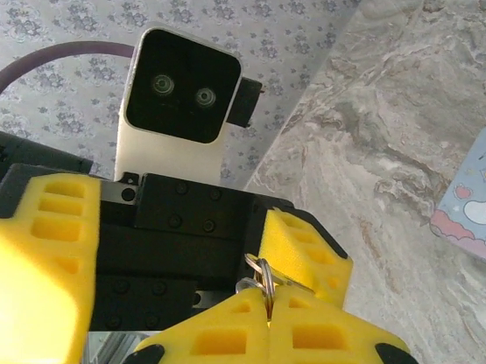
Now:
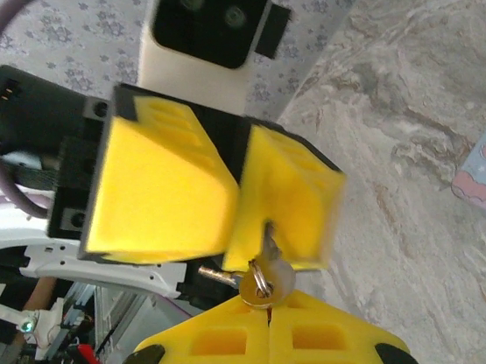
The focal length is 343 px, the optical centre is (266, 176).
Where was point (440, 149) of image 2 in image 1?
[418, 185]
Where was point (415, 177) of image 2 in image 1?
[397, 212]
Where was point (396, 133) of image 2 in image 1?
[377, 170]
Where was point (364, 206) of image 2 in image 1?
[350, 241]
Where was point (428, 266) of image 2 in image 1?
[413, 300]
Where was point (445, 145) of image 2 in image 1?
[423, 182]
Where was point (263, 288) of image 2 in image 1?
moved
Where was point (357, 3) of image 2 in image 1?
[337, 45]
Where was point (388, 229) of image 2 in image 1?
[374, 264]
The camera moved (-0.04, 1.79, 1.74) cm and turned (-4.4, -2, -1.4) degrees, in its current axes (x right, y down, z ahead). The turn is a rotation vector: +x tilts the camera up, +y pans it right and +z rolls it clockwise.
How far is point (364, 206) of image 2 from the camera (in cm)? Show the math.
In image 1: (350, 241)
Lens distortion: small
Corrected for the turn = (350, 241) rotated by (4.4, 2, 1.4) degrees = (360, 217)
Shift in y = 217 - 206 = 11 px
Pixels from centre = 217 - 176 = 41 px
Depth = (focal length * move down - pixels from centre * move ahead) / shift = (343 * 1.79 - 41 * 1.74) / 11 = (613.97 - 71.34) / 11 = 542.63 / 11 = 49.3 cm
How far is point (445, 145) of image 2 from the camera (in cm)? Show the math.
In image 1: (423, 182)
Lens distortion: small
Corrected for the turn = (423, 182) rotated by (4.4, 2, 1.4) degrees = (438, 160)
Shift in y = 160 - 145 = 15 px
Pixels from centre = 160 - 176 = -16 px
Depth = (focal length * move down - pixels from centre * move ahead) / shift = (343 * 1.79 - (-16) * 1.74) / 15 = (613.97 - (-27.84)) / 15 = 641.81 / 15 = 42.8 cm
